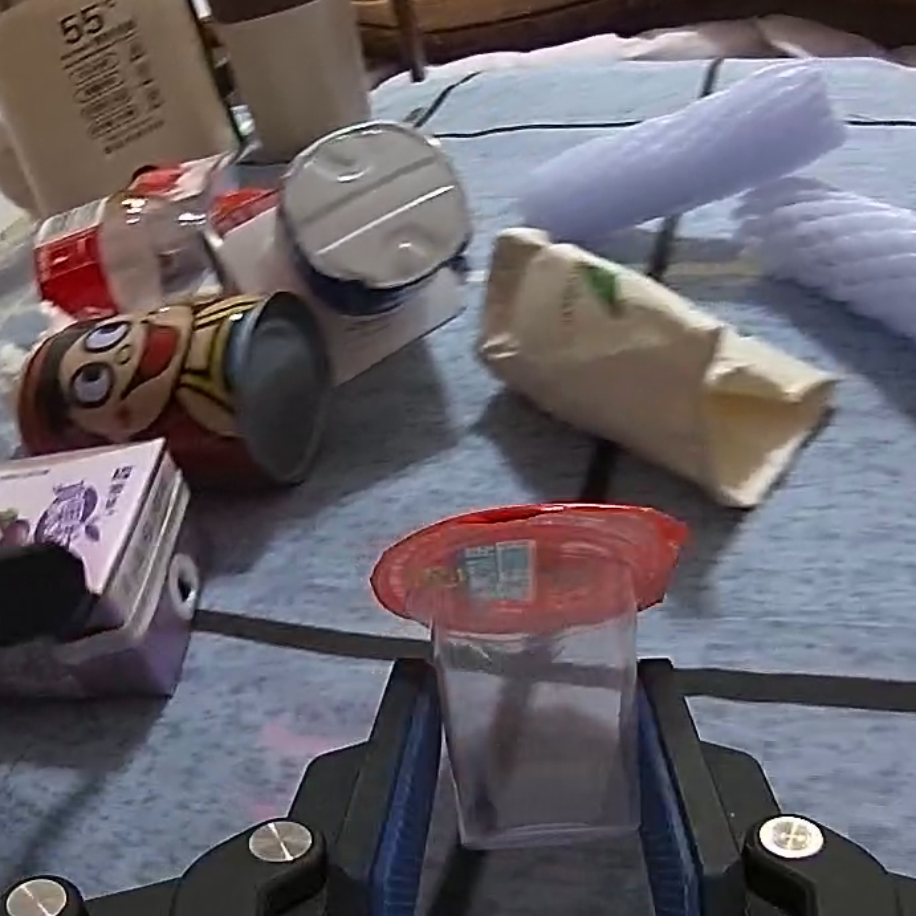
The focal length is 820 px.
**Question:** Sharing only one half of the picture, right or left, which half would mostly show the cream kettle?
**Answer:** left

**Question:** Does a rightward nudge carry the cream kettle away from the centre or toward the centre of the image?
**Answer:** toward the centre

